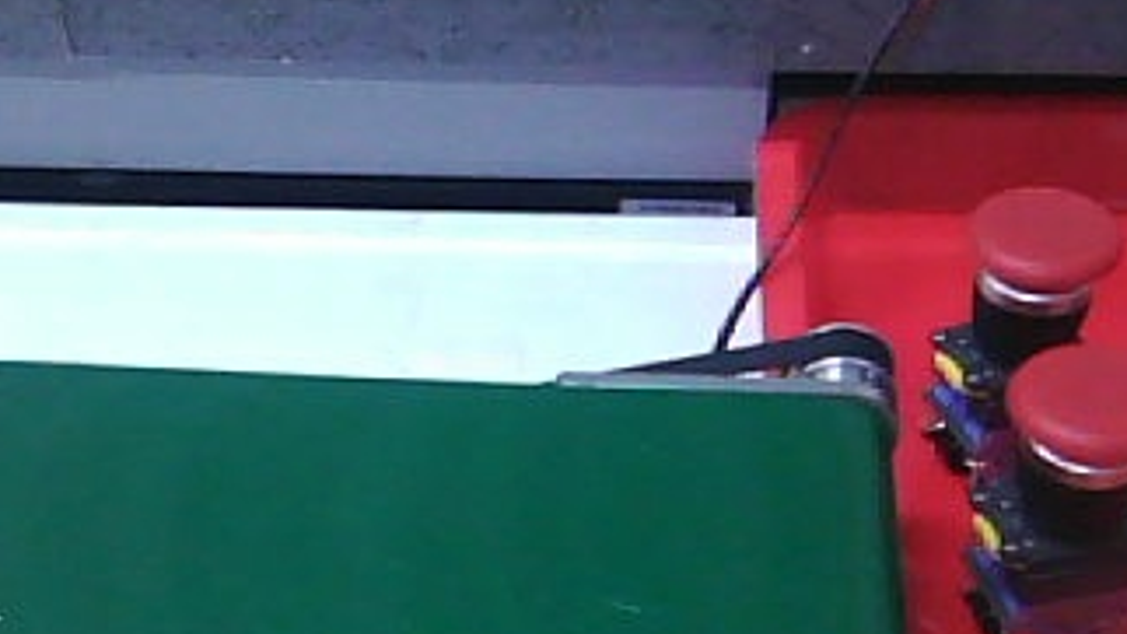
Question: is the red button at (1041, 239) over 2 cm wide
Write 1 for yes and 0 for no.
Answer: 1

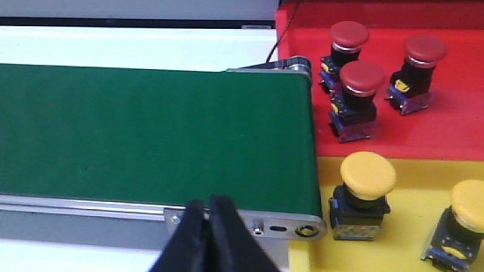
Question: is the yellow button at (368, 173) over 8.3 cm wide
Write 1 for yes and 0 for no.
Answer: 0

